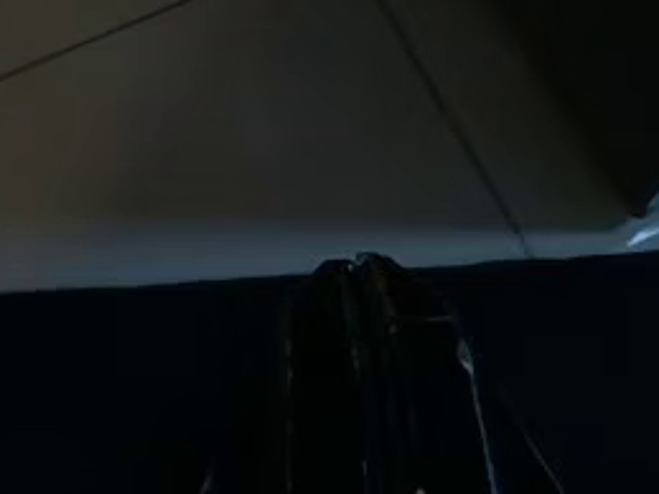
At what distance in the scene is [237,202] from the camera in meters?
0.790

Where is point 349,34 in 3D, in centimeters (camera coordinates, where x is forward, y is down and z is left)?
(83.7, -17.5, -1.7)

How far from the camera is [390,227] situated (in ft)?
2.590

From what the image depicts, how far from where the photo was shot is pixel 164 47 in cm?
82.6

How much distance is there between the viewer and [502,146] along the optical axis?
2.670 feet

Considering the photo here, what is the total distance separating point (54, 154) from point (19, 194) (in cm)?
4.2

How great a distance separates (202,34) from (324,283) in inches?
30.08

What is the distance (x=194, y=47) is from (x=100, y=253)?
0.188m

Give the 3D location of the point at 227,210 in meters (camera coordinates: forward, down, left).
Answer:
(0.789, -0.029, 0.079)

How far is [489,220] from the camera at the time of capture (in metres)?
0.794

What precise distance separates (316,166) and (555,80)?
7.77 inches

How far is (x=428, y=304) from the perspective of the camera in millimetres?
92

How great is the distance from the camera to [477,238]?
78.7cm

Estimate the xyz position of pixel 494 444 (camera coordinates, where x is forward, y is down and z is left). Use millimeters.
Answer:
(77, 14, -12)

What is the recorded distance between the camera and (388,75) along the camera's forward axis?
0.828 metres

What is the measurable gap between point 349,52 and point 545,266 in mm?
233

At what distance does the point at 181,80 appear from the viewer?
0.818 m
